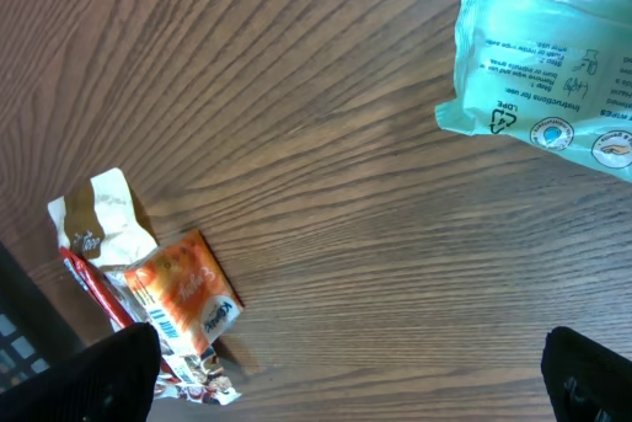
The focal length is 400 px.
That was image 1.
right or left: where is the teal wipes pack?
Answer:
right
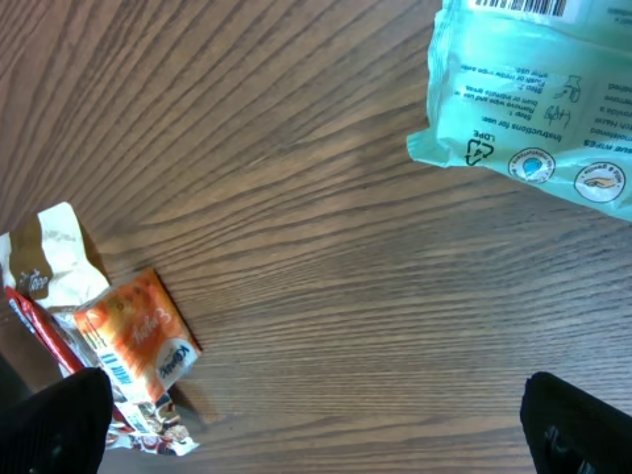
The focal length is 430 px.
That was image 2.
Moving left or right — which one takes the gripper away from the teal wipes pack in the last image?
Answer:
left
